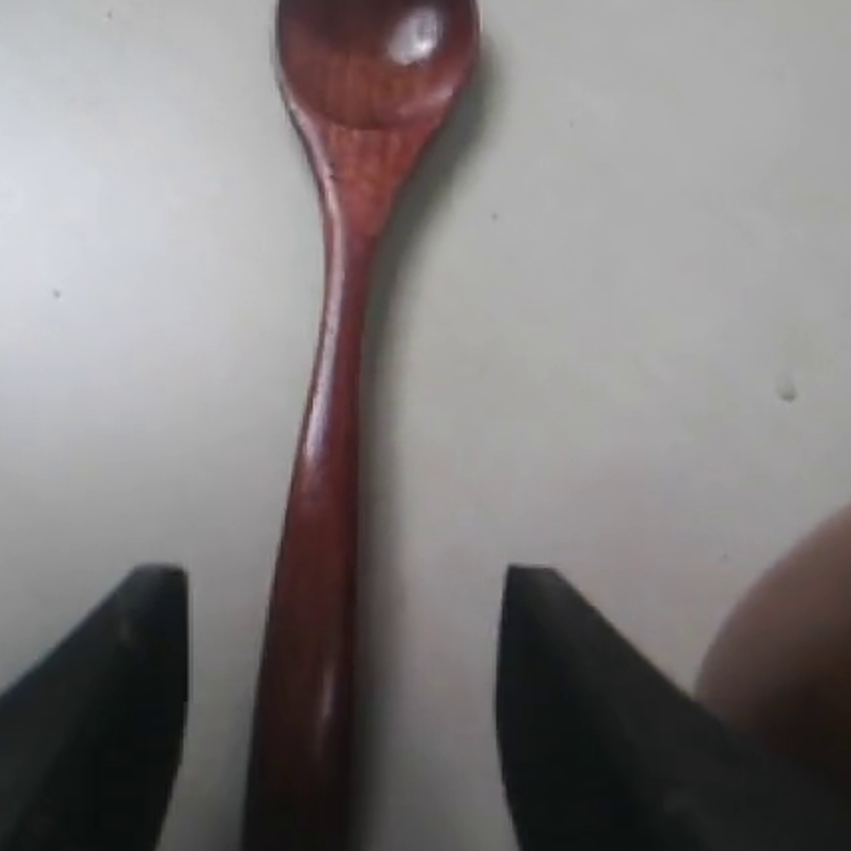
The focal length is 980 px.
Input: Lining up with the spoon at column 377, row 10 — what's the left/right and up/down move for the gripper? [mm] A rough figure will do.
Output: Right: 6 mm, up: 71 mm
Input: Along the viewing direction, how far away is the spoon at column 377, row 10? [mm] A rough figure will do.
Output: 187 mm
